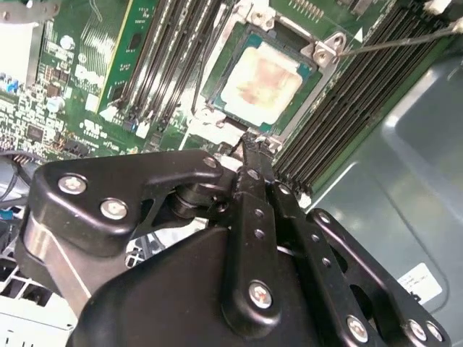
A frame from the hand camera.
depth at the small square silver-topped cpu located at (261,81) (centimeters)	18.4
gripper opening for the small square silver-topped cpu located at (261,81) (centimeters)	4.3
